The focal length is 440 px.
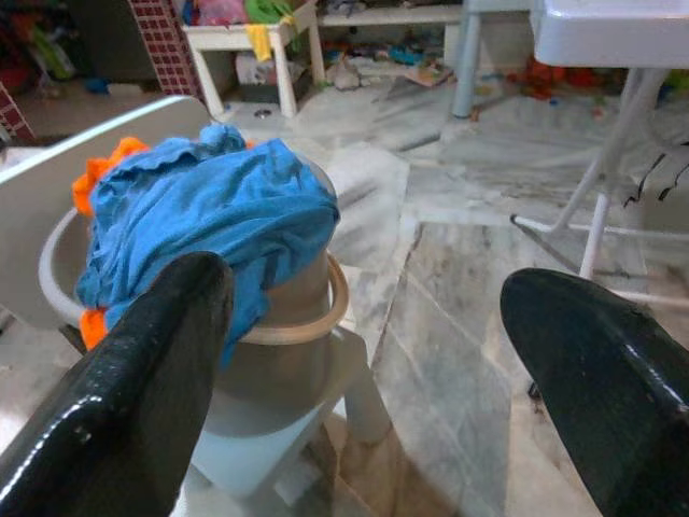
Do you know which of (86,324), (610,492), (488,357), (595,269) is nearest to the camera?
(610,492)

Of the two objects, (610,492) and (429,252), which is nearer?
(610,492)

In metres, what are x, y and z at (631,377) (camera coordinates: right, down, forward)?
(0.042, 0.018, 0.064)

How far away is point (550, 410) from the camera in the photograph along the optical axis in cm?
8.6

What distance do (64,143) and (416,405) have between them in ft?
2.59

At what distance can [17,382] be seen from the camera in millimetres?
1056

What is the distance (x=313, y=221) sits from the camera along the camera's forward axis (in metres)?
0.41

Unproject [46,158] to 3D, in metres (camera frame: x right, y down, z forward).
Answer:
(-0.367, -0.121, 0.524)

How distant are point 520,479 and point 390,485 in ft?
0.80

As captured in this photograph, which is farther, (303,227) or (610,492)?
(303,227)

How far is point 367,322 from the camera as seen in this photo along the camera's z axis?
1107mm

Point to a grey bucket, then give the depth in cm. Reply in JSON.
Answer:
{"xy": [291, 313], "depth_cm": 44.9}

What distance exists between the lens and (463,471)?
831 millimetres

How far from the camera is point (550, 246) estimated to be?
4.111ft

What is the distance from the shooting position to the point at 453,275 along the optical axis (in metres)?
1.20

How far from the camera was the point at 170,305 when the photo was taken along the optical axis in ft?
0.24

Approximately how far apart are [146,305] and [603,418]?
7.7 centimetres

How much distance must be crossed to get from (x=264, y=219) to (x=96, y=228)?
18.1 cm
